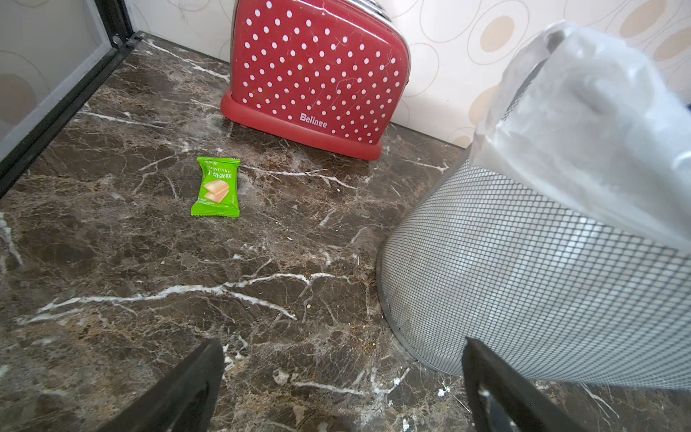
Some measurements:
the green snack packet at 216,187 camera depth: 313 mm
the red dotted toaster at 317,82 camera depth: 342 mm
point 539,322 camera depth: 167 mm
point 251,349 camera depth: 254 mm
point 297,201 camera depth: 366 mm
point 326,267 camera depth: 331 mm
